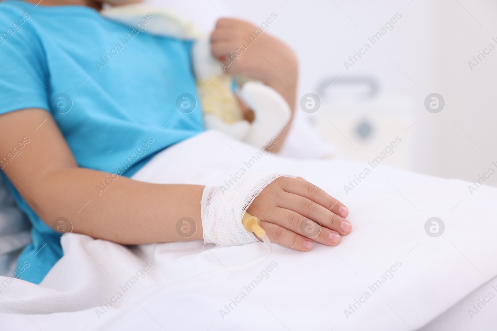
Need the closer of the stuffed toy at 214,79 and the spot at pixel 32,113 to the camera.
=> spot at pixel 32,113
So how far away from us is the white gauze bandage at 232,208 in this picture in centimeters? Number only.
=> 42
camera to the spot at pixel 267,282 distance pls
Measure in centimeters. Number only.
=> 38
How far off is the stuffed toy at 214,79 from the white gauze bandage at 232,208 in centimeters? Number only.
=> 34
Estimate how far from the lens the spot at pixel 218,163 is. Measure in centimeters. Number only.
=> 52
is the spot at pixel 111,87 further away than 25cm from cam
=> yes
Length of the straight line joining the spot at pixel 111,87 and the spot at pixel 218,163 in centimeters? Number only.
=> 17
Could you tell me how far apart the spot at pixel 267,282 and the spot at pixel 32,113 really are in centimeters? Number only.
=> 29
